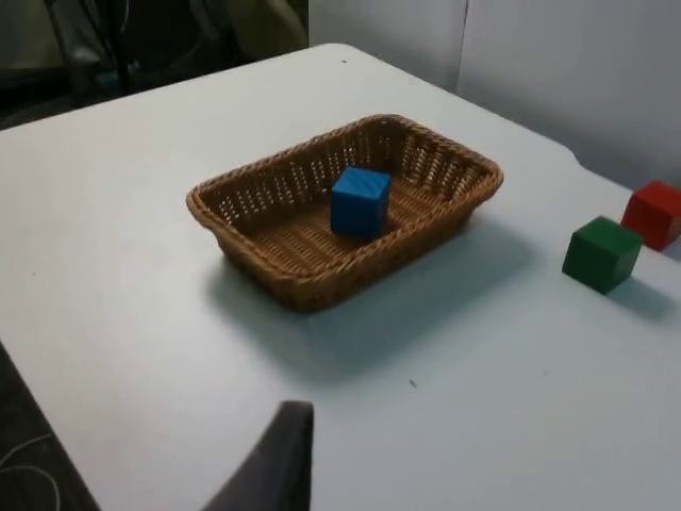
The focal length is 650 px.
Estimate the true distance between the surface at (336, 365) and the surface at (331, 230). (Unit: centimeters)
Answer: roughly 18.2 cm
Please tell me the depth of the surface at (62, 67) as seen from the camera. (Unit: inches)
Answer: 102.0 in or so.
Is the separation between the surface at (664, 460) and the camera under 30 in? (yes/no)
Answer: Yes
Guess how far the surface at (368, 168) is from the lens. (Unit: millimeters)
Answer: The depth is 779 mm.
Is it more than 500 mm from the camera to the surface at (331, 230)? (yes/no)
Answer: Yes
